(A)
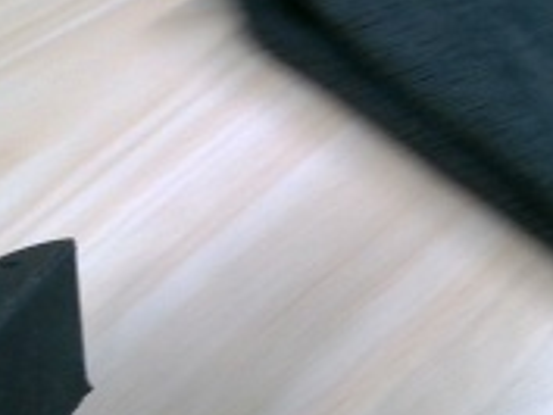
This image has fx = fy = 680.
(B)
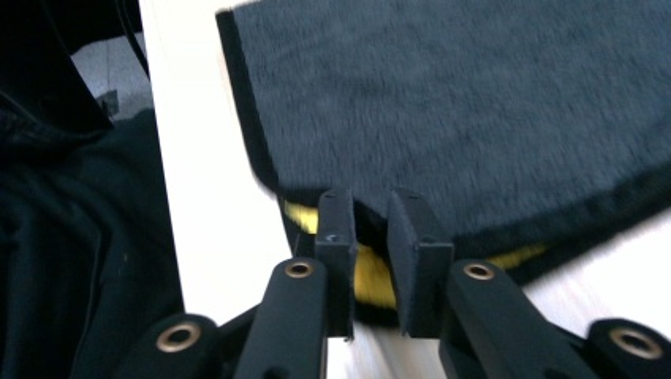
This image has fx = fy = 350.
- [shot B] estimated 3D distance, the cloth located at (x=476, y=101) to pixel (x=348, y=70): 6.2cm
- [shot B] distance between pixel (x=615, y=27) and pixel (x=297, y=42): 15.0cm
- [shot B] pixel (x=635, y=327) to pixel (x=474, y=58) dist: 13.4cm
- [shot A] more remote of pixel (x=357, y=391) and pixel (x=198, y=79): pixel (x=198, y=79)
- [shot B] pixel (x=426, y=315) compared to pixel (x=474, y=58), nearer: pixel (x=426, y=315)
